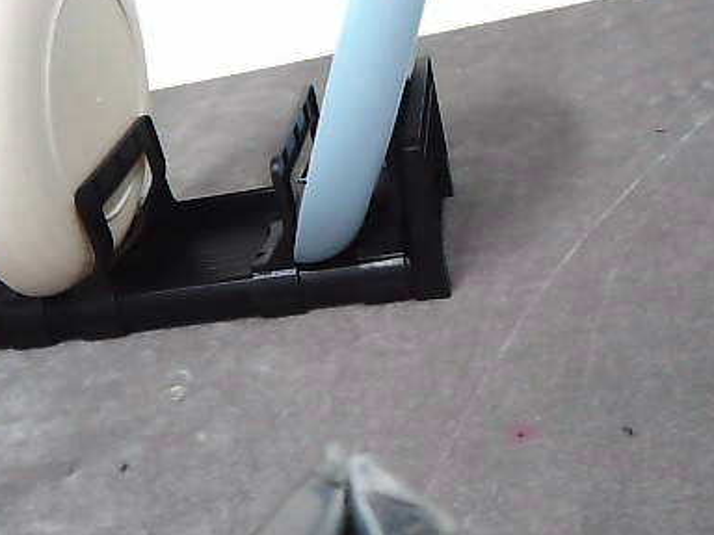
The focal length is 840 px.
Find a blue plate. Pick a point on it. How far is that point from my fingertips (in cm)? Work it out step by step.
Where the fingertips would meet: pixel (348, 474), depth ≈ 13.4 cm
Blue plate: pixel (374, 56), depth ≈ 31.7 cm
Ahead = object depth - fingertip depth = 31.7 - 13.4 = 18.3 cm
Right of the fingertips ≈ 1.0 cm
Down from the fingertips ≈ -12.3 cm
Straight-line distance = sqrt(ahead^2 + right^2 + down^2) = sqrt(18.3^2 + 1.0^2 + (-12.3)^2) = 22.1 cm
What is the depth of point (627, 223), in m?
0.406
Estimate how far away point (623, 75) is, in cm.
56.2
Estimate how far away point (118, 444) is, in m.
0.353
